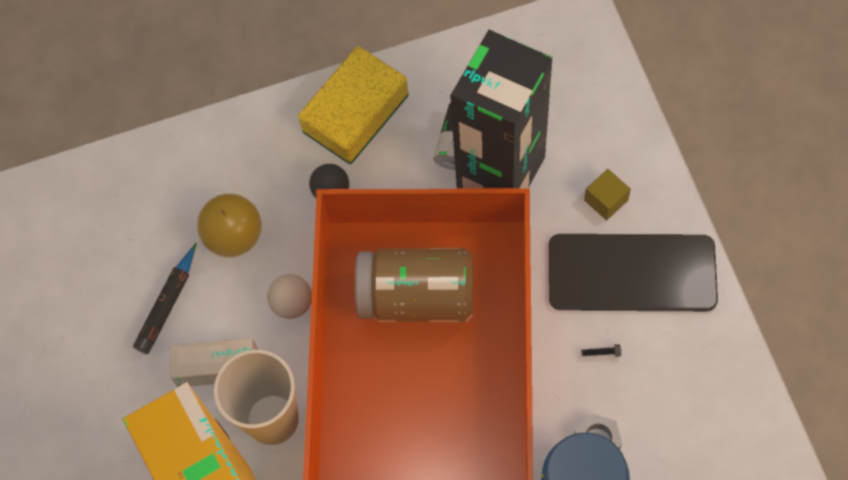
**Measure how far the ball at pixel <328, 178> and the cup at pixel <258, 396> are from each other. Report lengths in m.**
roughly 0.22 m

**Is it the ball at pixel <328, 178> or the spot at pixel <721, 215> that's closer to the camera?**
the ball at pixel <328, 178>

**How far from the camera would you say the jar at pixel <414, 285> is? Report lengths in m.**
roughly 1.30 m

